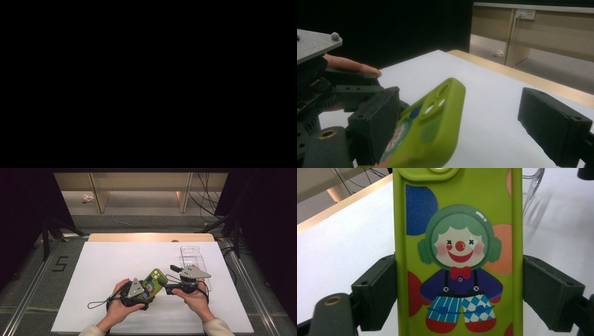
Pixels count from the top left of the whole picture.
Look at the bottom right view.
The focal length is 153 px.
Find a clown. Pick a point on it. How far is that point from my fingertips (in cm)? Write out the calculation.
Where the fingertips would meet: at (458, 262), depth ≈ 11.4 cm
Clown: at (459, 269), depth ≈ 8.3 cm
Ahead = object depth - fingertip depth = 8.3 - 11.4 = -3.1 cm
Right of the fingertips ≈ -0.2 cm
Down from the fingertips ≈ 0.2 cm
Distance = √(ahead² + right² + down²) = √((-3.1)² + (-0.2)² + 0.2²) = 3.1 cm
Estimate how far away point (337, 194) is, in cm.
154.2
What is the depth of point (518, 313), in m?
0.084
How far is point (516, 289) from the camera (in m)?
0.083
